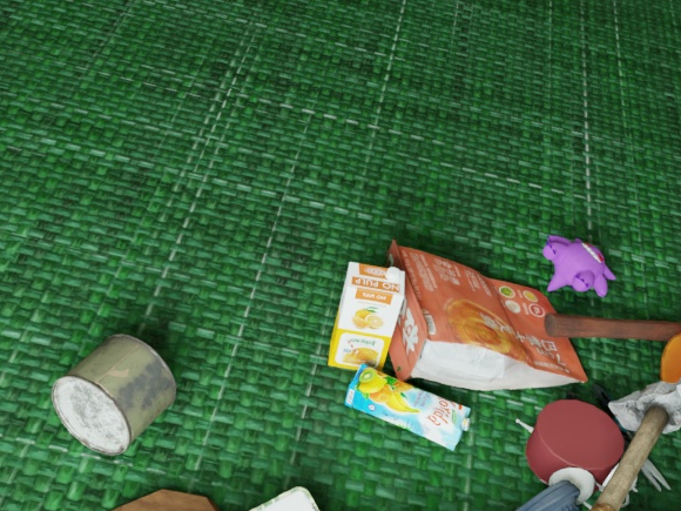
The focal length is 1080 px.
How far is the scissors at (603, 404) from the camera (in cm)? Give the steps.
Edges: (574, 392), (669, 490)
Real size parallel to the image plane ≈ 14.8 cm
Size in pixels = √((669 − 574)² + (490 − 392)²) = 136 px
Depth = focal length × real size / size in pixels = 1080 × 14.8 / 136 = 117.5 cm
